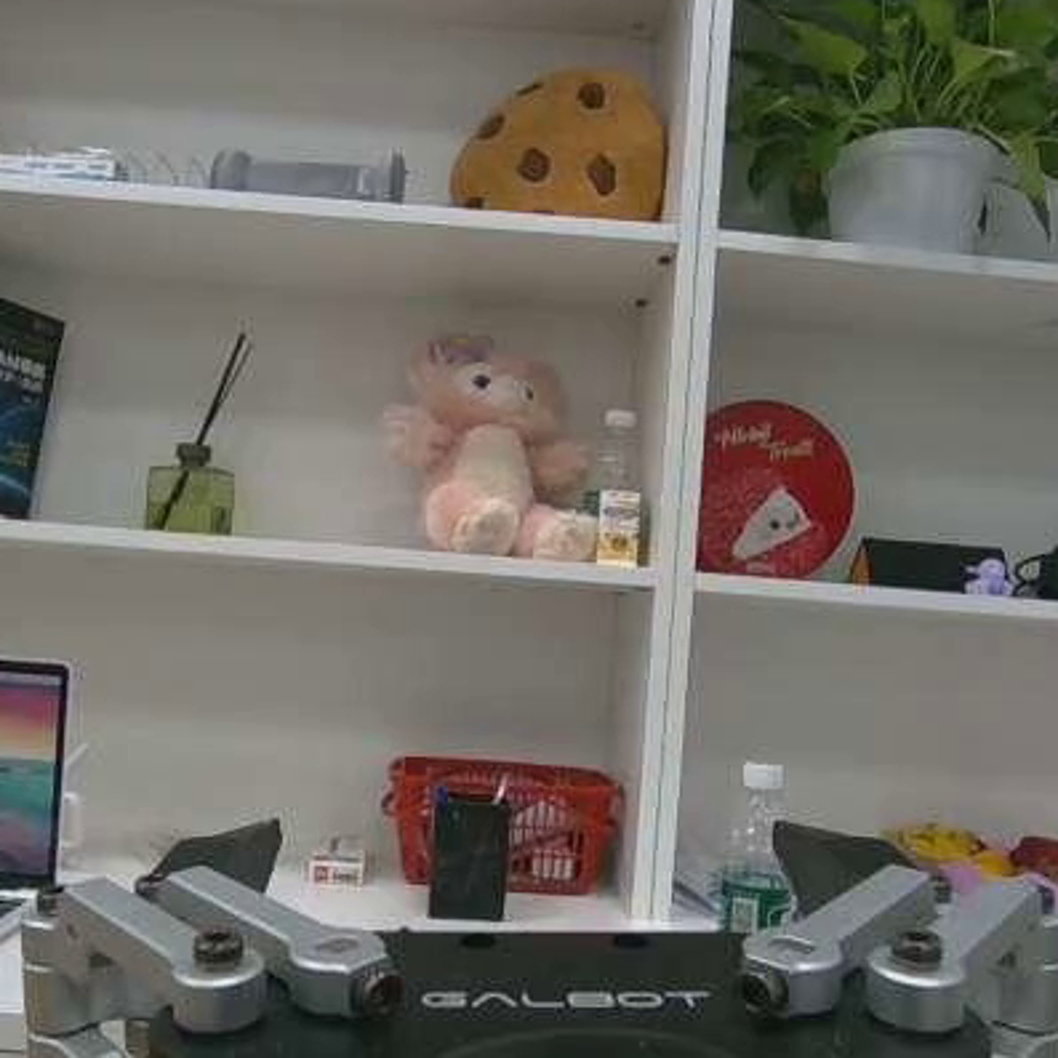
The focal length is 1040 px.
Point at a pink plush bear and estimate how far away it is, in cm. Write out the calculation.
Position in the image: (481, 433)
Opposite edges: (390, 449), (582, 449)
Span in pixels = 582 - 390 = 192 px
Real span ~ 21.1 cm
Depth = focal length * real span / span in pixels = 1040 * 21.1 / 192 = 114.3 cm
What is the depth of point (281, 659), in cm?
121.9
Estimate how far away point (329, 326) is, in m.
1.226
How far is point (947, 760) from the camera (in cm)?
123.6
